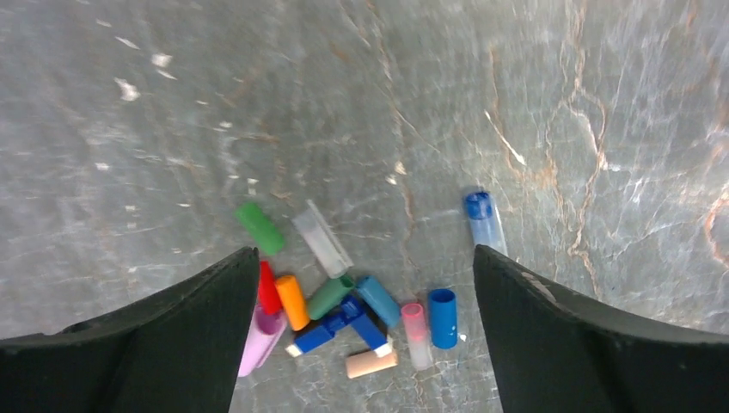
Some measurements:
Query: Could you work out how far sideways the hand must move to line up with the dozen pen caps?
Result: 42 millimeters to the left
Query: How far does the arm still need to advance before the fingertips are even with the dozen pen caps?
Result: 13 millimeters
